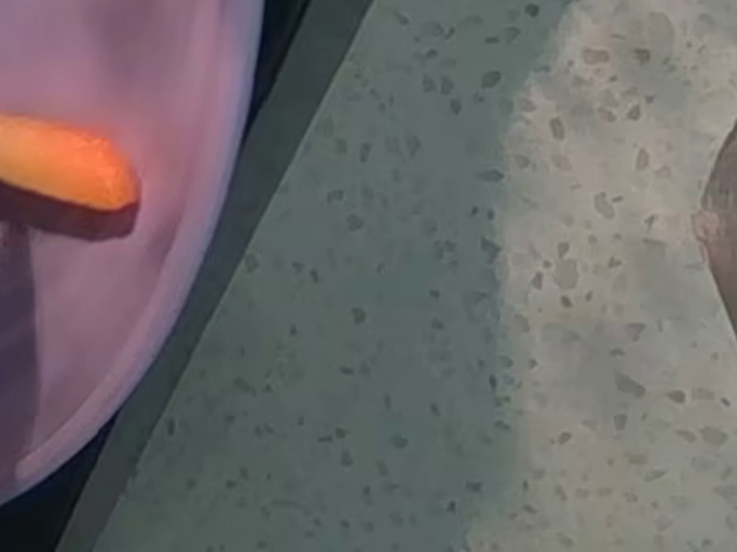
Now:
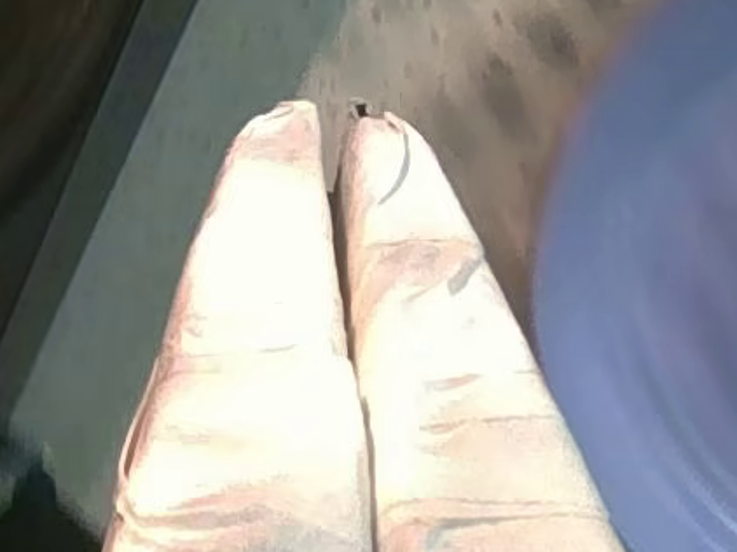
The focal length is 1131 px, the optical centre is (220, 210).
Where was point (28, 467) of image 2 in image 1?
out of view
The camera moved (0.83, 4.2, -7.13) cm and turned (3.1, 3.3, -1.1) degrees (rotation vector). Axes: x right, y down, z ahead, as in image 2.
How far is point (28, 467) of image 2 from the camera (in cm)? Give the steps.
In image 1: out of view, so can't triangulate
Depth by eye ≈ 33.4 cm
